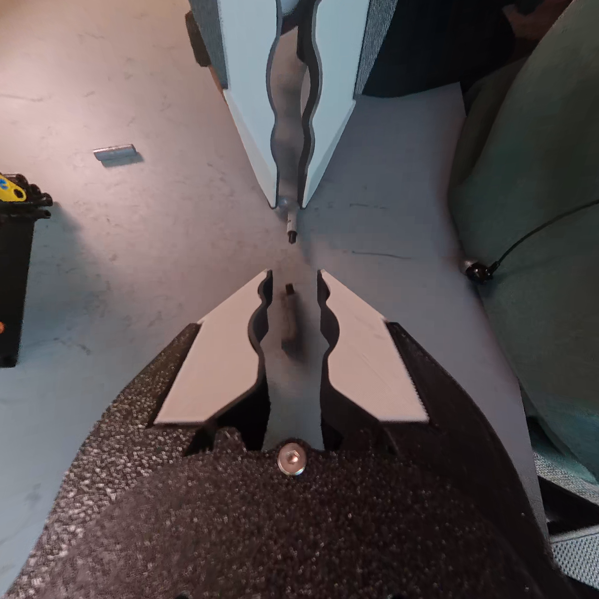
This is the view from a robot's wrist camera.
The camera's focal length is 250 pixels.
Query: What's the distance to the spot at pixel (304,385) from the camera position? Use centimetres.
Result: 15.0 cm
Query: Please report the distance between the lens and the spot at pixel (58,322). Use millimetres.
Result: 144 mm
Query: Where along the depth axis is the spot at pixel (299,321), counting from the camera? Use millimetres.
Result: 159 mm
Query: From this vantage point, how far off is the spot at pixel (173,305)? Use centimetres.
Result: 15.3 cm
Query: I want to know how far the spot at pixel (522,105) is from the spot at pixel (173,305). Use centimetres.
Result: 23.8 cm
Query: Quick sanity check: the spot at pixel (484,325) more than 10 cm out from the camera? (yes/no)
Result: yes
